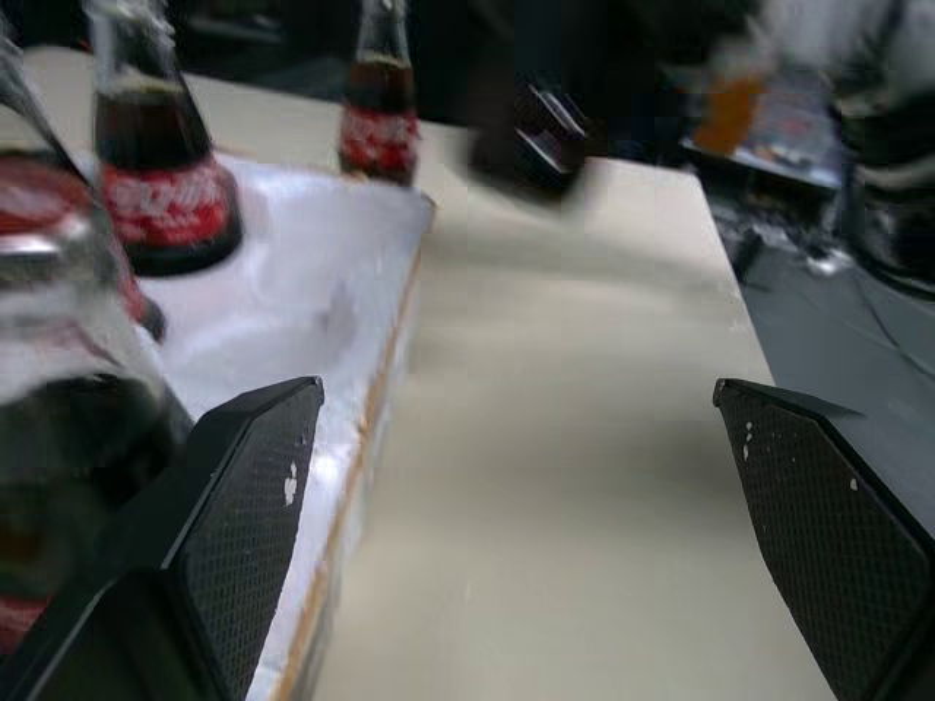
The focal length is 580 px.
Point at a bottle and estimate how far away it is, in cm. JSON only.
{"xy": [170, 196], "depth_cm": 24.6}
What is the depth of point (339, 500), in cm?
15.9
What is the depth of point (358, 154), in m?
0.38
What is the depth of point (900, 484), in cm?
6.3
